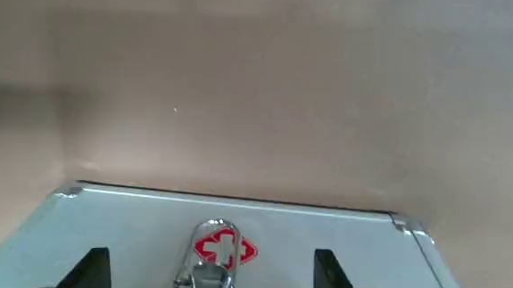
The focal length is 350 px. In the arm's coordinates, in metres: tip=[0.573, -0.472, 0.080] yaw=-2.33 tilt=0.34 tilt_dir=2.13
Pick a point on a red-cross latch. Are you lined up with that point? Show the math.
Red-cross latch: at (214, 253)
Going straight down, the gripper lands at: (214, 254)
Gap right in the image ≈ -0.003 m
Gap up in the image ≈ -0.021 m
Image right, in the arm's axes = (cos(yaw), sin(yaw)) = (cos(-2.33), sin(-2.33)) = (-0.688, -0.725)
Image up, in the arm's axes = (-sin(yaw), cos(yaw)) = (0.725, -0.688)
Move = gap right × image right + gap up × image up = -0.003 × (-0.688, -0.725) + (-0.021) × (0.725, -0.688) = (-0.013, 0.017) m
New position = tip + move = (0.573, -0.472) + (-0.013, 0.017) = (0.560, -0.455) m
Length of the move = √((-0.013)² + 0.017²) = 0.021 m
Lined up (within 0.02 m)? 0.021 ≥ 0.02, so no
